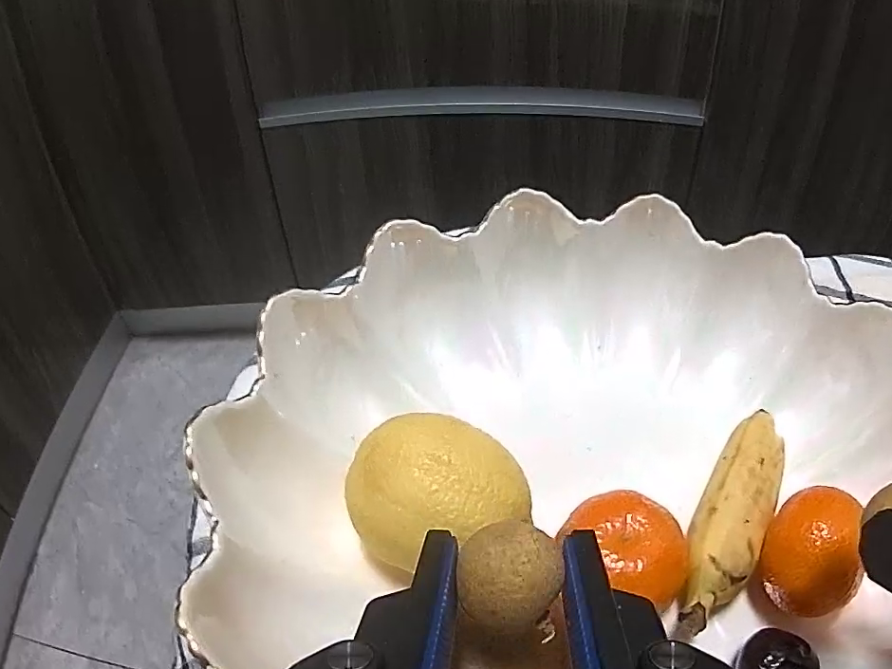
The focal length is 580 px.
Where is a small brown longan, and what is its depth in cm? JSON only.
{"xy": [510, 579], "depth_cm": 10.9}
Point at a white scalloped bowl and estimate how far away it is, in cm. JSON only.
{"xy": [612, 325], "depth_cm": 28.0}
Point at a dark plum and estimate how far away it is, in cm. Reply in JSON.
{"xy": [778, 662], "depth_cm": 16.4}
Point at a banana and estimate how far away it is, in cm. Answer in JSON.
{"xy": [740, 506], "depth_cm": 19.7}
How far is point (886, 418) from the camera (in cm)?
21.6
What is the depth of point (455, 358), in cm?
26.1
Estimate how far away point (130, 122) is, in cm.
64.0
